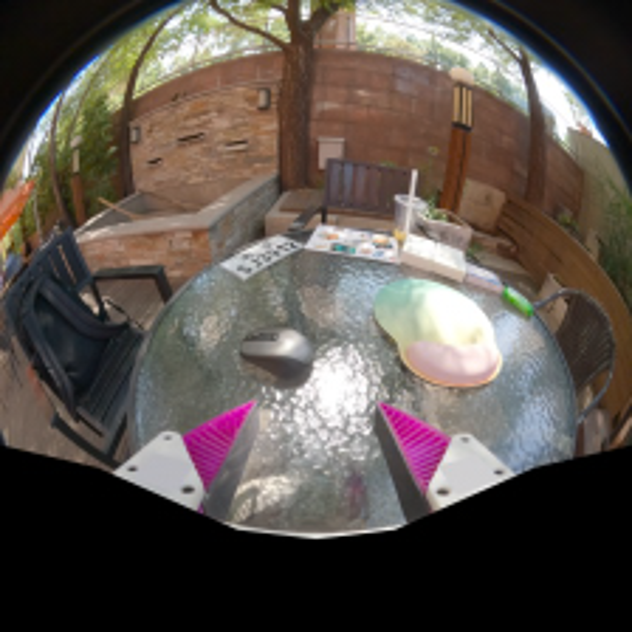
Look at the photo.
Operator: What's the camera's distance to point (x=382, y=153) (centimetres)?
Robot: 269.4 cm
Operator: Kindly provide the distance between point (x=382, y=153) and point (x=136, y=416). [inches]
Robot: 139.2 in
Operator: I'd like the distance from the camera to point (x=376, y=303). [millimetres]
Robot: 395 mm
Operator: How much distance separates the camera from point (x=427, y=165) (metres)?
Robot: 2.687 m
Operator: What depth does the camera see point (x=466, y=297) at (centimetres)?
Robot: 42.9 cm
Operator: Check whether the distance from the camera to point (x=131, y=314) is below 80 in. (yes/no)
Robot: yes
